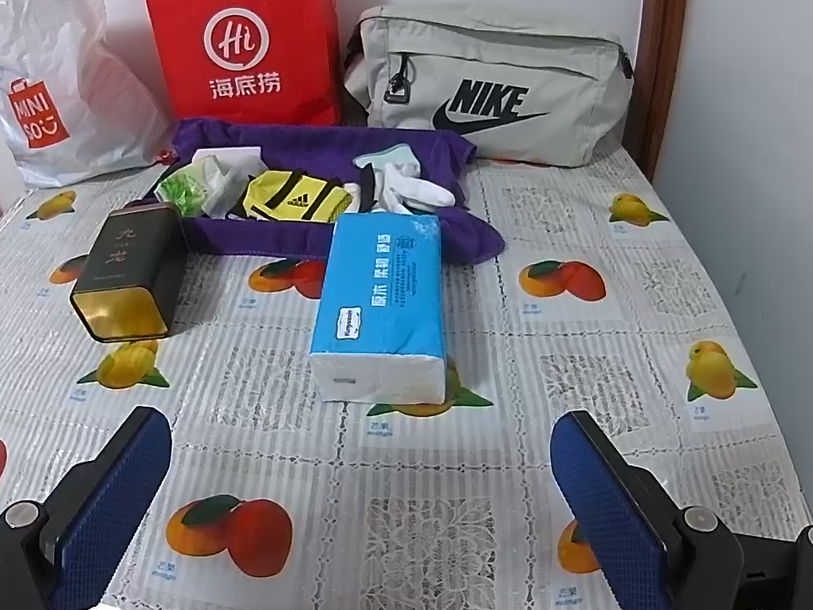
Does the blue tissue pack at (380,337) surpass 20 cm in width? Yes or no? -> No
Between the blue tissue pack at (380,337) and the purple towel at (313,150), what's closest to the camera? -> I'd say the blue tissue pack.
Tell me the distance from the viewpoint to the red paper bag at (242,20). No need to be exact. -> Maybe 53 cm.
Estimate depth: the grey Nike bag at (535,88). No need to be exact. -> It's about 54 cm away.
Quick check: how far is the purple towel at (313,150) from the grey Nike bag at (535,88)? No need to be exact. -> My estimate is 29 cm.
